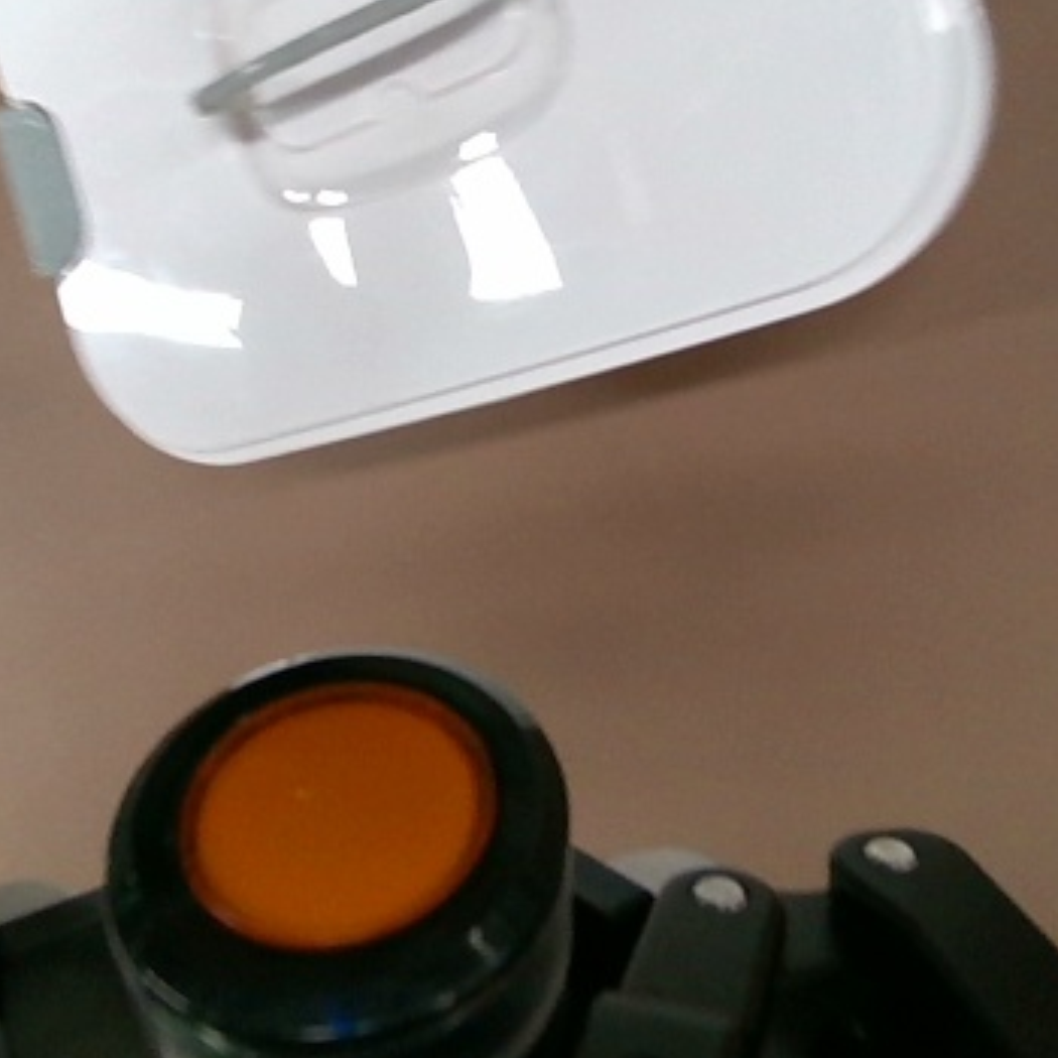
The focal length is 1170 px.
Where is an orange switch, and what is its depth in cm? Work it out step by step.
Position in the image: (340, 817)
Edge pixels: (182, 817), (497, 817)
Size in the image = 497 - 182 = 315 px
Physical size ≈ 2.7 cm
Depth = focal length · physical size / size in the image = 1170 · 2.7 / 315 = 10.0 cm
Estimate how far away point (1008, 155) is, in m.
0.427
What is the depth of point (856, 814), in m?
0.490
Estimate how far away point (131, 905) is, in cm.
9.3
